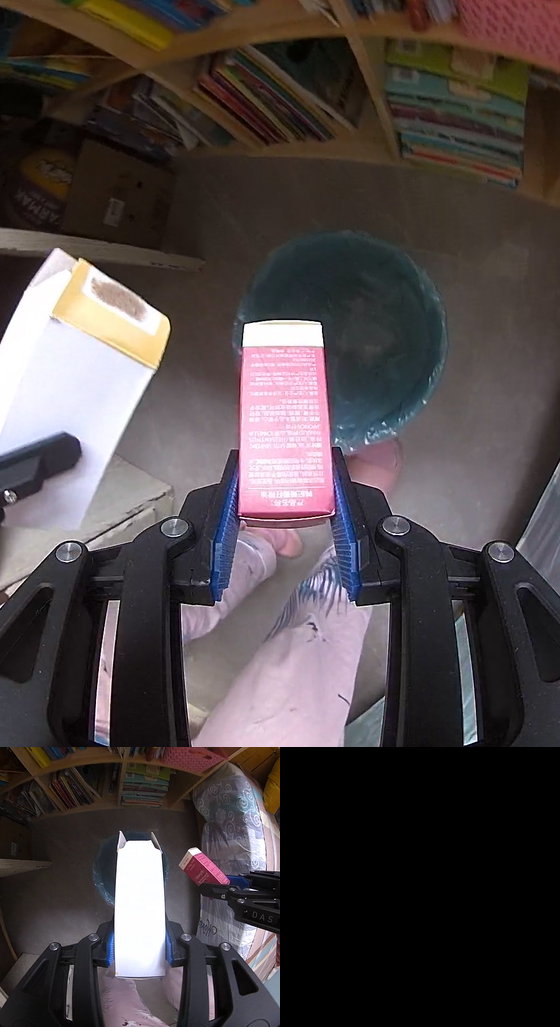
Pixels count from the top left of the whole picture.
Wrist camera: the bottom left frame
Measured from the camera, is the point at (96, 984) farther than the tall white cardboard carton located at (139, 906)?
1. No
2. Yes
1.

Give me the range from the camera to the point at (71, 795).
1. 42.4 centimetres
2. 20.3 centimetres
1.

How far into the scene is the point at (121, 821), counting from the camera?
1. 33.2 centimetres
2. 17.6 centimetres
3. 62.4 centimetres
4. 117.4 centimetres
3.

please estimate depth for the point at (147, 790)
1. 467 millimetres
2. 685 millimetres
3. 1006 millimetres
1.

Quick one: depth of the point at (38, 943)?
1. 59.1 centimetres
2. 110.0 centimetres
1.

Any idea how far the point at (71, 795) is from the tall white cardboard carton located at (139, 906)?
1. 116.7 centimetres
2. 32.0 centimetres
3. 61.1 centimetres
3.

